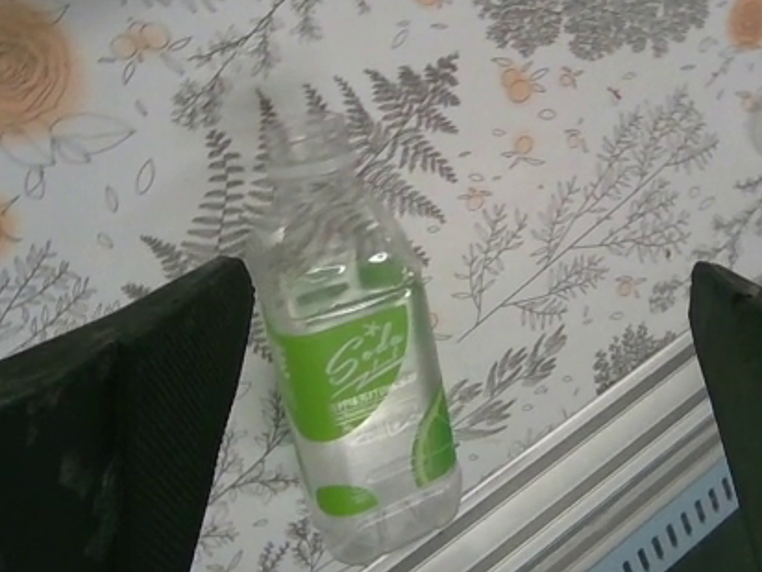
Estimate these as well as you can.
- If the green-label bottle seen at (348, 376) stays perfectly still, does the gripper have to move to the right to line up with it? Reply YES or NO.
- NO.
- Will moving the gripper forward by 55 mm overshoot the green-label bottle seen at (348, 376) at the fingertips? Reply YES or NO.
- YES.
